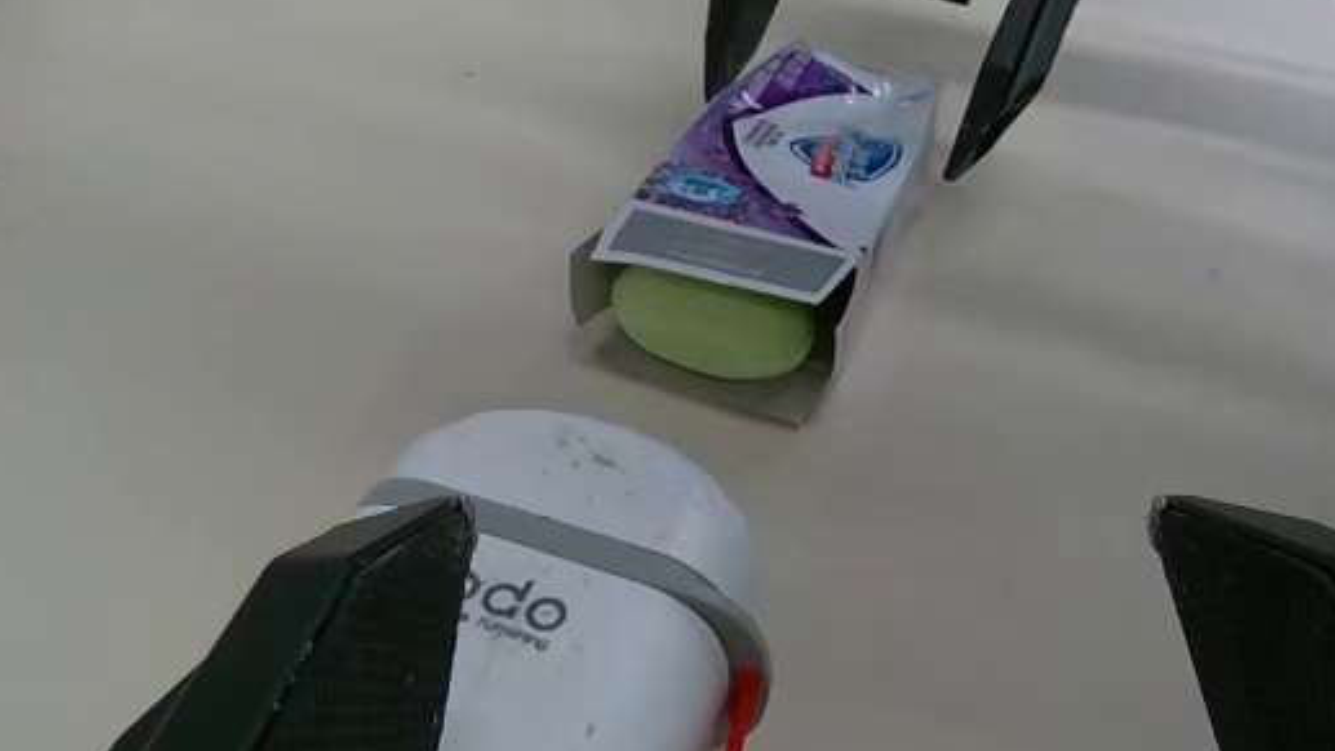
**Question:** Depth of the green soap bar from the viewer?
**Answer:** 9.8 inches.

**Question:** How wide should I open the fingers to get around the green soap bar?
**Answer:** 0.9 inches.

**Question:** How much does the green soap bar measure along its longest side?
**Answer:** 2.0 inches.

